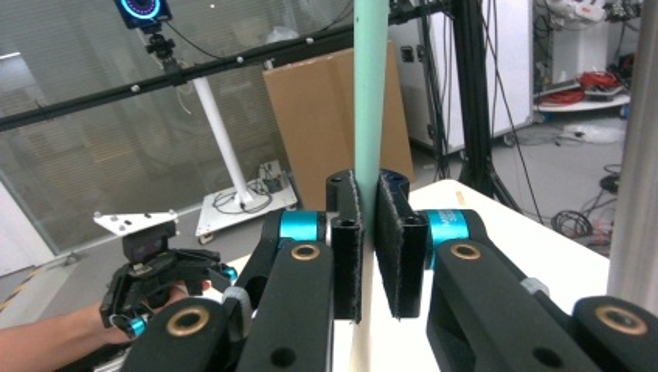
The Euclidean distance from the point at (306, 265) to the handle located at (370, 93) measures 0.05 m.
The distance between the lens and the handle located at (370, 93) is 0.09 m.
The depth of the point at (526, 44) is 2.20 m.
